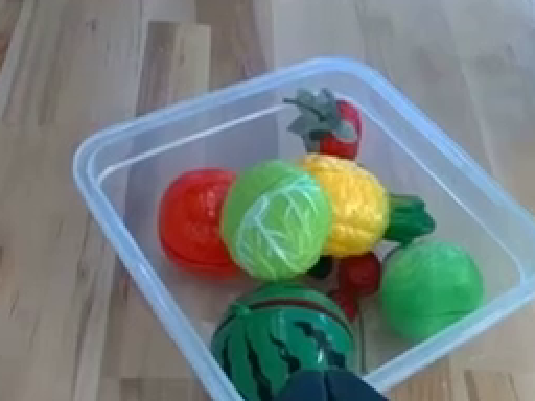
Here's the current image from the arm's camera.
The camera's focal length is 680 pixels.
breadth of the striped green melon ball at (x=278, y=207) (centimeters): 5
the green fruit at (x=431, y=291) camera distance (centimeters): 32
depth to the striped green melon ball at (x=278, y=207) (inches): 11
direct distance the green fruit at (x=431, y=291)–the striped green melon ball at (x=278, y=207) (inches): 4
